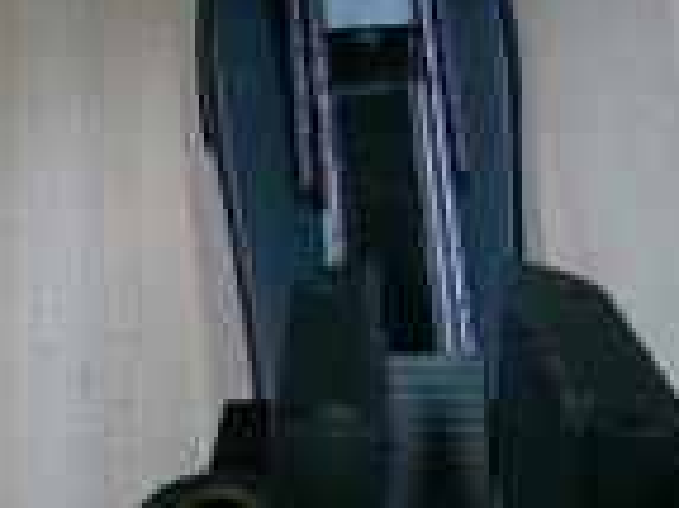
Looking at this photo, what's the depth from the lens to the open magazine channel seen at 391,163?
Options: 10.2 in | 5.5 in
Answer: 5.5 in
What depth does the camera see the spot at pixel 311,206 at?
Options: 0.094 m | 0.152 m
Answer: 0.152 m
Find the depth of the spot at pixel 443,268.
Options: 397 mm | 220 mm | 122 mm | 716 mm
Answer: 122 mm
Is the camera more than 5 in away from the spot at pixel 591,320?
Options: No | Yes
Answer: No
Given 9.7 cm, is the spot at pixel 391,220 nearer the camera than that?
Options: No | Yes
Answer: No
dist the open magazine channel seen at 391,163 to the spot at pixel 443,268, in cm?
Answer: 2.3 cm
